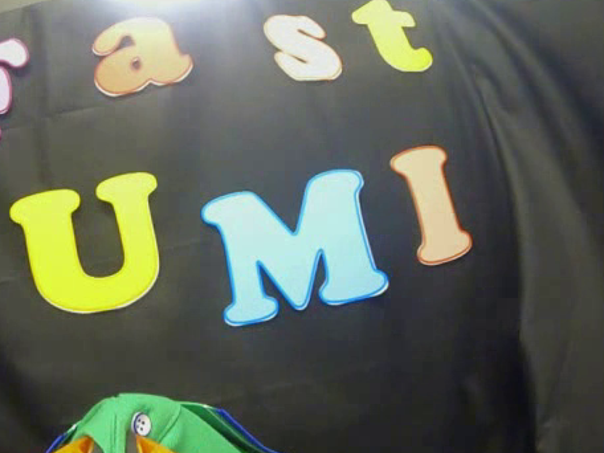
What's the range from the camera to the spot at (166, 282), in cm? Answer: 86.2
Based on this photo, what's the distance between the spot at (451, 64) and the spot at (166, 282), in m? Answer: 1.028
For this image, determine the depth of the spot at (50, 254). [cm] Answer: 79.2
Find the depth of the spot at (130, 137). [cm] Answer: 88.9
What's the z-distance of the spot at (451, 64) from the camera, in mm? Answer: 1116
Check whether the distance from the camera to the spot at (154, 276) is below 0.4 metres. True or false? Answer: False
